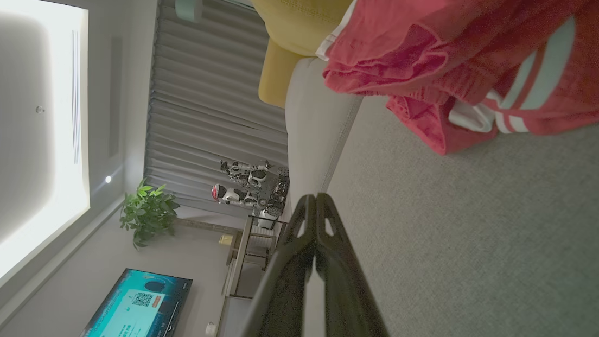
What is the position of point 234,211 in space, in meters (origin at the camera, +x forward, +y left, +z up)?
(4.424, 1.064, -0.718)

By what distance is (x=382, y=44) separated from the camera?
0.483 feet

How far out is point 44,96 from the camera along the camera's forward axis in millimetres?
2420

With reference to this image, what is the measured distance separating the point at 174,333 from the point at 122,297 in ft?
2.132

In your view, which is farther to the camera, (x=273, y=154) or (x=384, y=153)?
(x=273, y=154)

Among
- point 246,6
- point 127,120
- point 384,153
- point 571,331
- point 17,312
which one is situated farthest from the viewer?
point 127,120

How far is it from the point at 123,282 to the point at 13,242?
1.011 metres

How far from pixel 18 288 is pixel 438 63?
3.826 meters

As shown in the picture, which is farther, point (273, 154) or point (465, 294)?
point (273, 154)

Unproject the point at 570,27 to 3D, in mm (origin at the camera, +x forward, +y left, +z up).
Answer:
(105, -115, 61)

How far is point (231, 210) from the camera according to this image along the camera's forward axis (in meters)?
4.426

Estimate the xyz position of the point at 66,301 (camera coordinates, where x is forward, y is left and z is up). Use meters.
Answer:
(2.511, 2.229, -1.270)

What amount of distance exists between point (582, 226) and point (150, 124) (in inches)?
176.06

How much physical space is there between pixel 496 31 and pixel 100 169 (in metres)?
4.316

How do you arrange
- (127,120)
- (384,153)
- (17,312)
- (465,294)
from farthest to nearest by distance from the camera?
1. (127,120)
2. (17,312)
3. (384,153)
4. (465,294)

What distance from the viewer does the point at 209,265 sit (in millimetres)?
3353

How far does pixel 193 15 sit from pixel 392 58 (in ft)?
11.412

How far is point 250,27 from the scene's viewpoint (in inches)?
138.61

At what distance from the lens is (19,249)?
249.1 cm

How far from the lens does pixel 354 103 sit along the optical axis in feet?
2.081

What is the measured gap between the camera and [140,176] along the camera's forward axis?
4.124m

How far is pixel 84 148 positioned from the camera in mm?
3016

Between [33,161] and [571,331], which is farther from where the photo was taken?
[33,161]
